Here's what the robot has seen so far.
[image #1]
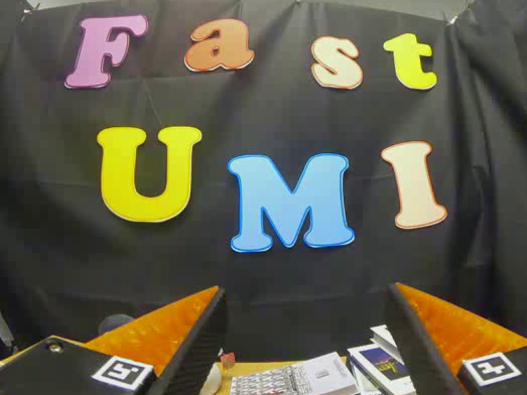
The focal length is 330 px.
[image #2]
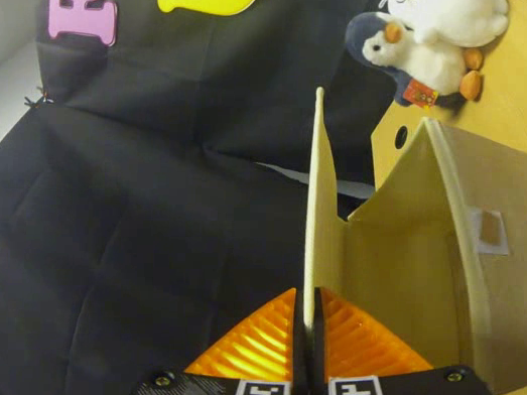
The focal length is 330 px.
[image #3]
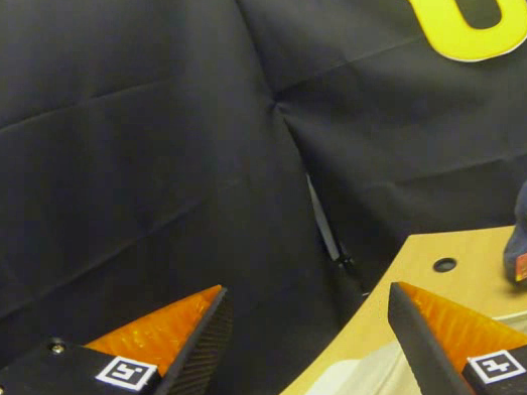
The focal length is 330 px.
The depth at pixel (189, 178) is 83.6 cm.
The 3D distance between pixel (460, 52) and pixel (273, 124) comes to 60.2 cm.
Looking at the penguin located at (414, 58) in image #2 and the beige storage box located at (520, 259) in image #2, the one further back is the penguin.
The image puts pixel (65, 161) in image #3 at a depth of 64.2 cm.
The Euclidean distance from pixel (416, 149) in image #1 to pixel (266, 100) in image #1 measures 52.2 cm.
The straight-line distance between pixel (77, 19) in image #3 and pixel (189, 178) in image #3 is 57.4 cm.
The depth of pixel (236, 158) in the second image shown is 115.6 cm.
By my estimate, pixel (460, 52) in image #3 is 63.8 cm from the camera.
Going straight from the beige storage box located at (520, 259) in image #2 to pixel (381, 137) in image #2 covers 69.2 cm.
